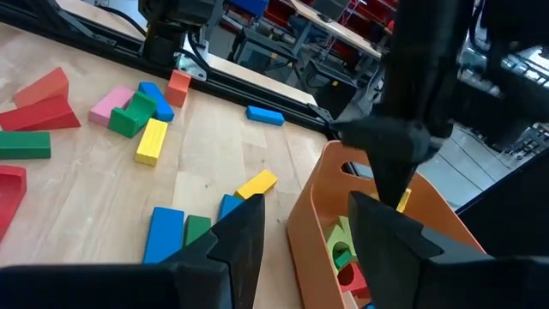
### Planning a pinch grasp on the yellow block at (149, 148): how wide is it in mm? Leave out the unit.
24

### Tell me how far it is between the red block at (48, 115) and the green block at (23, 145). (Unit: mm) Leave out the unit.
50

